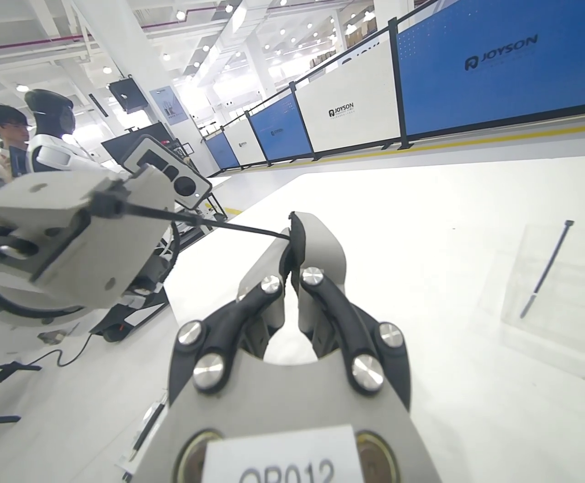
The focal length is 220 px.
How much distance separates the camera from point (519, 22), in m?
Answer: About 1.337 meters from the camera.
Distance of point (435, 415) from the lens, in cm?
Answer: About 14.5 centimeters from the camera.
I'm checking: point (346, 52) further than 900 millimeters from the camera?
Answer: Yes
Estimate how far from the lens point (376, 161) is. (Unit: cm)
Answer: I'd say 228.5 centimeters.
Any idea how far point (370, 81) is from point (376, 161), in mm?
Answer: Approximately 809 millimeters.
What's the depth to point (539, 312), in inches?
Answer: Roughly 6.9 inches.
